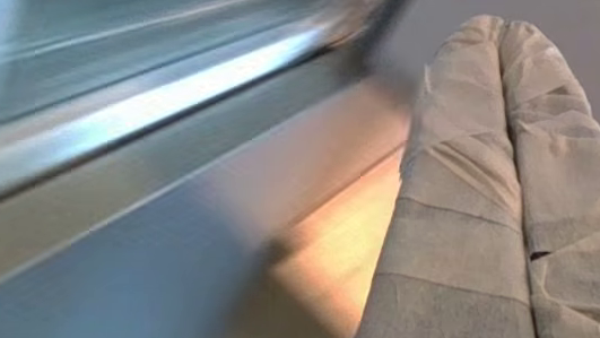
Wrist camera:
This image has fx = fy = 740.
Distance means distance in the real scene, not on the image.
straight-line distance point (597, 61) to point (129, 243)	50.8 cm
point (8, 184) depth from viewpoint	62.2 cm
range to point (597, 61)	77.4 cm
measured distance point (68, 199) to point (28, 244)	4.4 cm
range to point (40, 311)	64.8 cm
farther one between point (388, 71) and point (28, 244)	point (388, 71)
